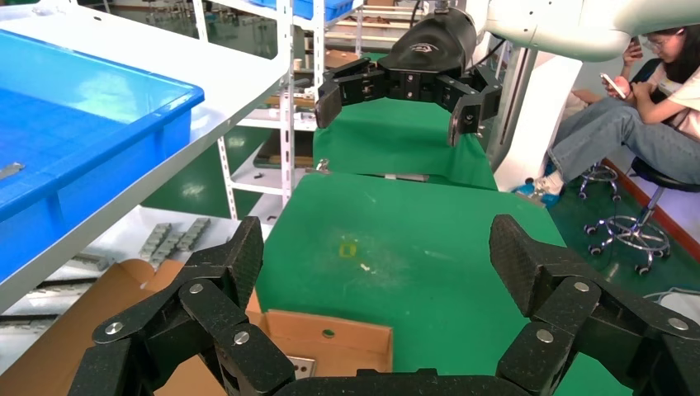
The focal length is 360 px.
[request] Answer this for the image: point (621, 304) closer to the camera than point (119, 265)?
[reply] Yes.
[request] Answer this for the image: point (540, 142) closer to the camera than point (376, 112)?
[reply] No.
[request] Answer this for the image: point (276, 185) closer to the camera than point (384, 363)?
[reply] No.
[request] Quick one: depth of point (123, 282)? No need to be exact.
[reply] 0.49 metres.
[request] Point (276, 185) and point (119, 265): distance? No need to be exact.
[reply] 1.18 metres.
